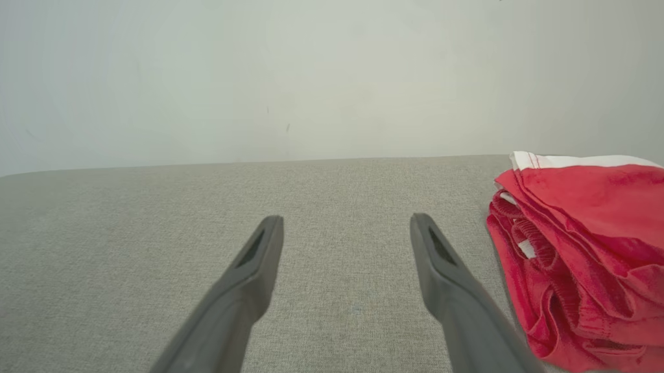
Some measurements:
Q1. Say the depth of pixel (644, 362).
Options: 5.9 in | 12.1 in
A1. 5.9 in

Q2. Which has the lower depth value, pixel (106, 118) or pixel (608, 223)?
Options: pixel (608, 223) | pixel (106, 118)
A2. pixel (608, 223)

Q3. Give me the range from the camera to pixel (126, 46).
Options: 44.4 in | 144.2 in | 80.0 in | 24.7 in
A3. 24.7 in

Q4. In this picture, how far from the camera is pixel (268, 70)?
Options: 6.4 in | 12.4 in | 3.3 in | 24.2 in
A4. 24.2 in

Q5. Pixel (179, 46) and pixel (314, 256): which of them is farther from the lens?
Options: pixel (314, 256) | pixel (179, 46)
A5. pixel (179, 46)

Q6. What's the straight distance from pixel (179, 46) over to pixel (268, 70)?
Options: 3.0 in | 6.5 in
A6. 6.5 in

